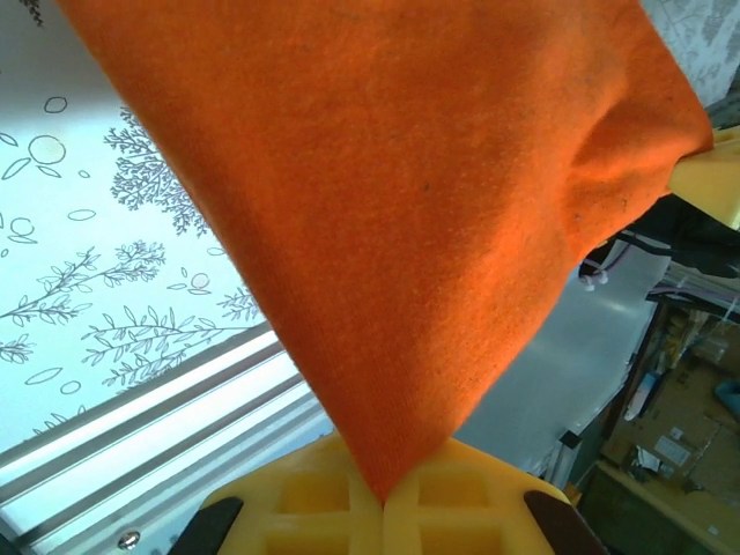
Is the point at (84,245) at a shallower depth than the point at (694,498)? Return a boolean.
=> True
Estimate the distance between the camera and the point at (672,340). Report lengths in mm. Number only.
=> 1191
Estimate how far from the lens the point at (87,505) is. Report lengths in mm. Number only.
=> 201
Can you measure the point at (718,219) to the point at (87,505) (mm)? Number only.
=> 322
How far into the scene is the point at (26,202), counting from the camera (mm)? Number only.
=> 139
